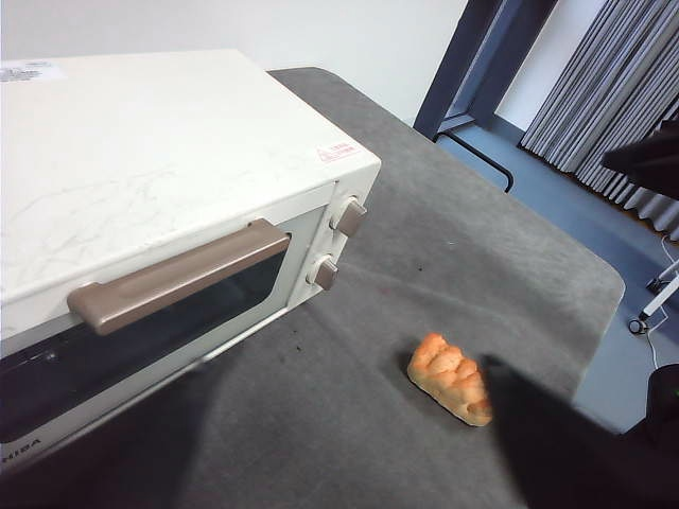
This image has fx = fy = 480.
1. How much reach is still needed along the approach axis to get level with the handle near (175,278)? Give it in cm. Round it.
14 centimeters
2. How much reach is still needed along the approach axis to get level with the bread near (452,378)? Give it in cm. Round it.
32 centimeters
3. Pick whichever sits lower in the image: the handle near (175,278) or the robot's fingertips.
the robot's fingertips
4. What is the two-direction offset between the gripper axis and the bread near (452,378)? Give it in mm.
right: 108 millimeters and down: 223 millimeters
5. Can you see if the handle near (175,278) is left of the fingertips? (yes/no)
yes
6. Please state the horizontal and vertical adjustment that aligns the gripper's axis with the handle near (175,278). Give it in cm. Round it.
left: 10 centimeters and down: 4 centimeters
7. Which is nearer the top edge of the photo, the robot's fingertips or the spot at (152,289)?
the spot at (152,289)
